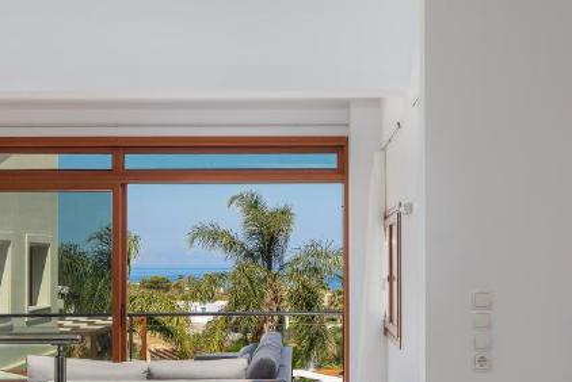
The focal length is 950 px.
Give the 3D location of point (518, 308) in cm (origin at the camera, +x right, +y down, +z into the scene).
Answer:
(92, 46, 374)

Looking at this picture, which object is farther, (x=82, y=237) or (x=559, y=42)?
(x=82, y=237)

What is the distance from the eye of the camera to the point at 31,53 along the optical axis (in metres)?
6.47

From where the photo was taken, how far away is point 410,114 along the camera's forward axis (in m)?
6.07

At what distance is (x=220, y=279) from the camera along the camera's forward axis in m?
9.11

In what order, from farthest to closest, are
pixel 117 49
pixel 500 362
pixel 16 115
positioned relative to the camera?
pixel 16 115 > pixel 117 49 > pixel 500 362

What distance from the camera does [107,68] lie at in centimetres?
641

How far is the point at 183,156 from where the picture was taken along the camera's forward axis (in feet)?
30.0

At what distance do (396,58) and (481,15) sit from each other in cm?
268

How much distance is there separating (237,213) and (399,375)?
9.51ft

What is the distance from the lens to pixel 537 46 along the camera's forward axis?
377cm

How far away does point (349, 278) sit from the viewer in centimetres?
863

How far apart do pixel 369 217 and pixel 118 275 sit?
2.56 m

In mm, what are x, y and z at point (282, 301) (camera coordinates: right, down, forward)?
(-28, 1043, 9015)

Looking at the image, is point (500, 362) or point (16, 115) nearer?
point (500, 362)

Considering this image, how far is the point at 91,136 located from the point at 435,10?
5.87 m

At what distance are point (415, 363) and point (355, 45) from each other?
7.21 feet

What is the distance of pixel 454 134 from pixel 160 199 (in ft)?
18.8

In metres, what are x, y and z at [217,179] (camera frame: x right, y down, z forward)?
(-0.65, -0.11, 9.10)

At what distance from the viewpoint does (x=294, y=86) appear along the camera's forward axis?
6468 mm

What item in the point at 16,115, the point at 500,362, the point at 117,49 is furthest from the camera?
the point at 16,115

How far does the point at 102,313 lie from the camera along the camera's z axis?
9147 millimetres

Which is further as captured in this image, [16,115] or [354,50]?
[16,115]
